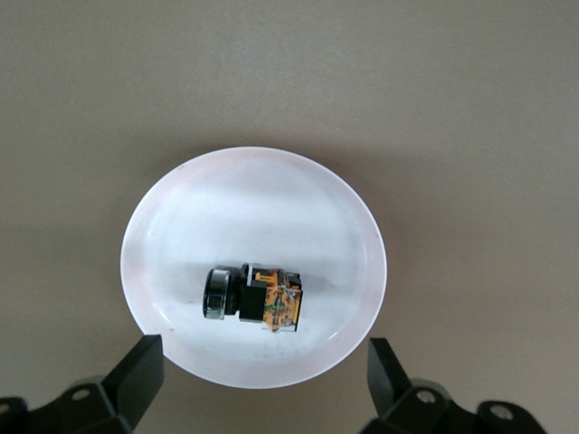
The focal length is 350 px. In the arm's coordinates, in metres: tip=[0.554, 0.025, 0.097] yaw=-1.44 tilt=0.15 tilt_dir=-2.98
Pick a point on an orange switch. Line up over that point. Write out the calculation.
Orange switch: pixel (259, 294)
Where the gripper would land: (275, 262)
Offset right in the image ≈ -0.009 m
Offset up in the image ≈ -0.011 m
Image right, in the arm's axes = (cos(yaw), sin(yaw)) = (cos(-1.44), sin(-1.44)) = (0.130, -0.991)
Image up, in the arm's axes = (-sin(yaw), cos(yaw)) = (0.991, 0.130)
Move = offset right × image right + offset up × image up = -0.009 × (0.130, -0.991) + (-0.011) × (0.991, 0.130) = (-0.012, 0.007) m
New position = tip + move = (0.554, 0.025) + (-0.012, 0.007) = (0.542, 0.032) m
Distance to move = √((-0.012)² + 0.007²) = 0.014 m
Lined up before moving (within 0.02 m)? 0.014 < 0.02, so yes
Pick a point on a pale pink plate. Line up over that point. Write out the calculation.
Pale pink plate: pixel (253, 199)
Where the gripper would land: (275, 262)
Offset right in the image ≈ -0.014 m
Offset up in the image ≈ 0.049 m
Image right, in the arm's axes = (cos(yaw), sin(yaw)) = (cos(-1.44), sin(-1.44)) = (0.130, -0.991)
Image up, in the arm's axes = (-sin(yaw), cos(yaw)) = (0.991, 0.130)
Move = offset right × image right + offset up × image up = -0.014 × (0.130, -0.991) + 0.049 × (0.991, 0.130) = (0.047, 0.020) m
New position = tip + move = (0.554, 0.025) + (0.047, 0.020) = (0.601, 0.045) m
Distance to move = √(0.047² + 0.020²) = 0.051 m
Lined up before moving (within 0.02 m)? 0.051 ≥ 0.02, so no
